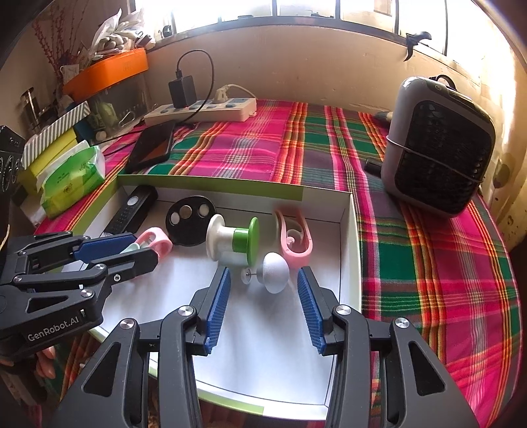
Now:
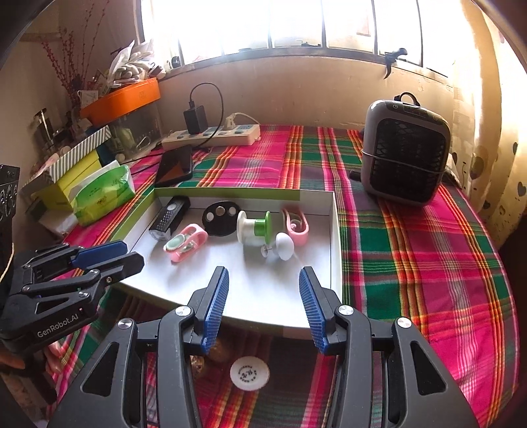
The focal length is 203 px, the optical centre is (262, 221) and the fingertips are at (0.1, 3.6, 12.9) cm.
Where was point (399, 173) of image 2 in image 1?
[432, 174]
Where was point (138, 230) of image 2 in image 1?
[97, 228]
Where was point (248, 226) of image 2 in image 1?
[224, 238]
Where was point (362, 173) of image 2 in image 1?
[384, 166]
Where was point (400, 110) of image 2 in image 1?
[443, 93]
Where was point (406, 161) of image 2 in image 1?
[443, 161]
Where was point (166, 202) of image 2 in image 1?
[129, 193]
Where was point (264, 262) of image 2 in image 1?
[245, 291]
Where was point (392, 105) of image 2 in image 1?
[434, 85]
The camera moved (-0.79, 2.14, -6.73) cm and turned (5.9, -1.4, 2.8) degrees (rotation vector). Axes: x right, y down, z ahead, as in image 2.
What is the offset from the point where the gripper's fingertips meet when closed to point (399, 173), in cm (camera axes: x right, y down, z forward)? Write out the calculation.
Same point in image 1: (432, 174)
Lens distortion: too large to triangulate
Depth by eye ~ 20.4 cm
Right of the camera ~ 17.0 cm
Down from the camera ~ -5.9 cm
From the fingertips = (right, down, depth) - fingertips = (17.0, -5.9, 20.4) - (0.1, 3.6, 12.9) = (16.9, -9.5, 7.5) cm
Between the fingers? no
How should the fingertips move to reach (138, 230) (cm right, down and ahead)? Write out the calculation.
Same point in image 1: (97, 228)
Lens distortion: too large to triangulate
Depth by eye ~ 23.2 cm
Right of the camera ~ -16.3 cm
Down from the camera ~ 1.3 cm
From the fingertips = (right, down, depth) - fingertips = (-16.3, 1.3, 23.2) - (0.1, 3.6, 12.9) = (-16.4, -2.3, 10.3) cm
Between the fingers? no
